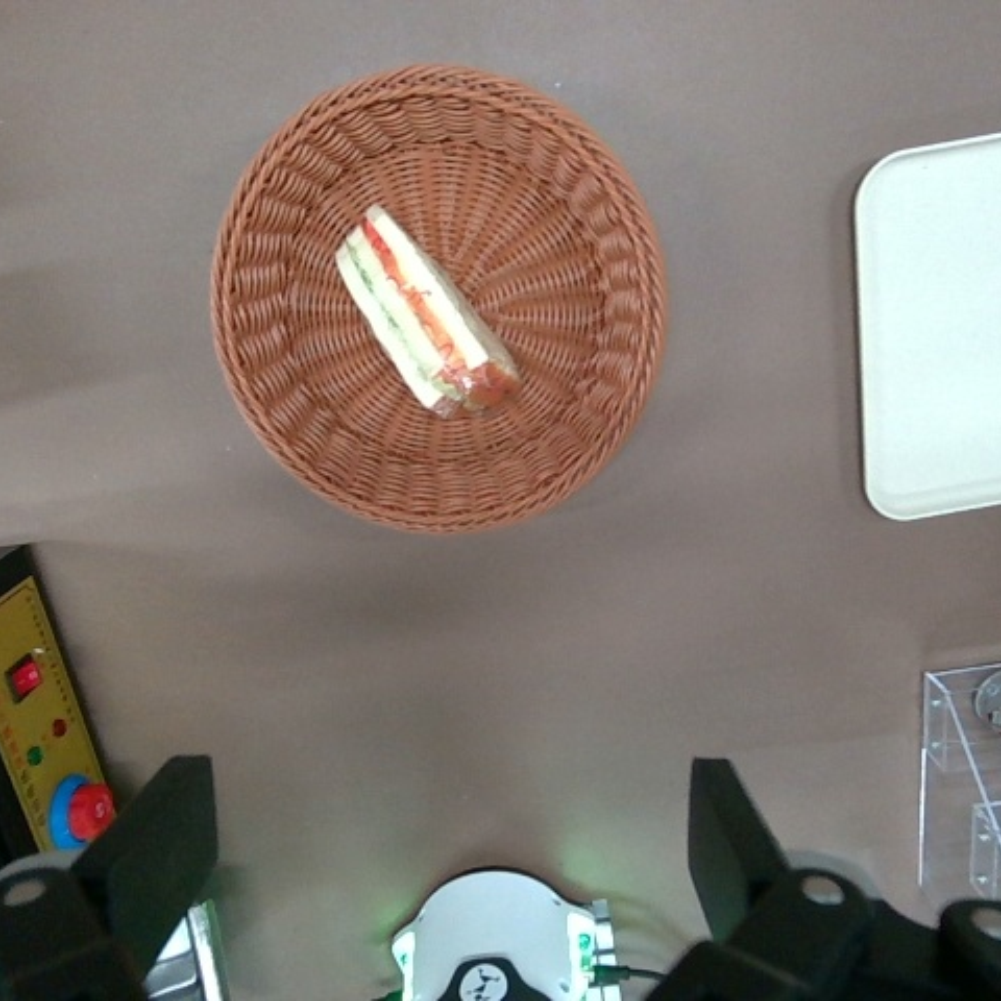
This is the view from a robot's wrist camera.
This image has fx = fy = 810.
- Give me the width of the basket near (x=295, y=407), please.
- It measures about 0.288 m.
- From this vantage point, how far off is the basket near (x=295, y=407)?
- That's 0.564 m.
